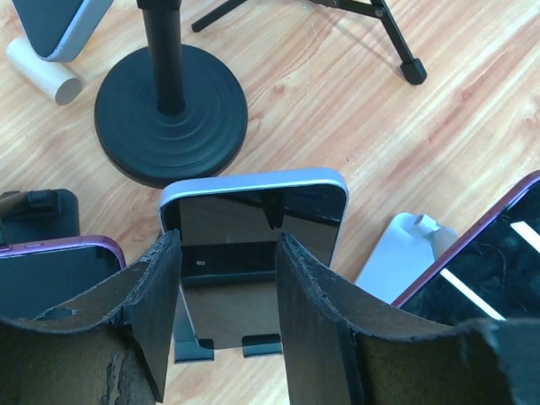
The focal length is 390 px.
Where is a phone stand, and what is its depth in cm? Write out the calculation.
Pixel: (171, 110)
Endpoints: (95, 121), (212, 55)
Span in the image = √((212 - 95)² + (121 - 55)²) = 134 px
Physical span ≈ 10.0 cm
Depth = focal length × physical span / span in the image = 390 × 10.0 / 134 = 29.1 cm
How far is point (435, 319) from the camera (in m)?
0.186
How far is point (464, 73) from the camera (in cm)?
32.6
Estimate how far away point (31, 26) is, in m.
0.115
